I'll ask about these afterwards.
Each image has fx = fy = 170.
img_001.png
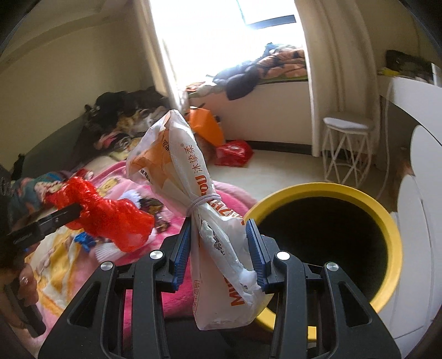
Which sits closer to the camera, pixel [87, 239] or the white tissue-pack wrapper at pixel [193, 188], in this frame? the white tissue-pack wrapper at pixel [193, 188]
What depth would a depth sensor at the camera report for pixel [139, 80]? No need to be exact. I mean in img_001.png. 223 cm
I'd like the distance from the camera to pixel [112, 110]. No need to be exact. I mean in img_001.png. 146 cm
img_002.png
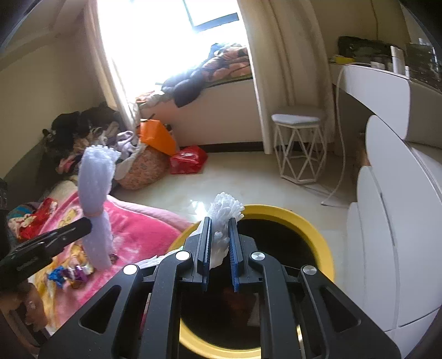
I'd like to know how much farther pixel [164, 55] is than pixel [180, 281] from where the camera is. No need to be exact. 134 cm
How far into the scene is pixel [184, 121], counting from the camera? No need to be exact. 158 cm
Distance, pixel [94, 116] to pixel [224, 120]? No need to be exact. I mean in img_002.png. 148 cm
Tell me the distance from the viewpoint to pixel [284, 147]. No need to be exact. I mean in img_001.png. 148 cm
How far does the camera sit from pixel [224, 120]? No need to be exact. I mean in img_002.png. 143 cm
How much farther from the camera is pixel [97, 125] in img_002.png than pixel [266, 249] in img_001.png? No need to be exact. 136 cm
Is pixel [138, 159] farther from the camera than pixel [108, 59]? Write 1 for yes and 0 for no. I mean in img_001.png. 0
